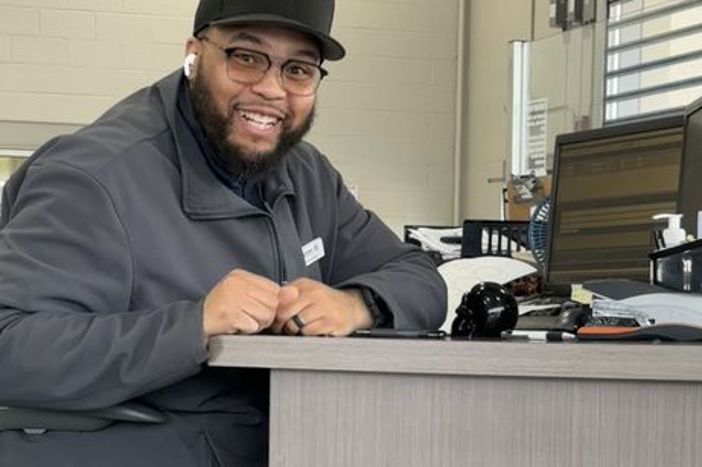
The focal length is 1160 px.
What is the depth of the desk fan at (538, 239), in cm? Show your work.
Endpoints: (546, 197), (540, 271)
Physical size ≈ 18.1 cm
Apparent size = √((546 − 540)² + (271 − 197)²) = 74 px
Depth = focal length × physical size / apparent size = 1160 × 18.1 / 74 = 283.7 cm
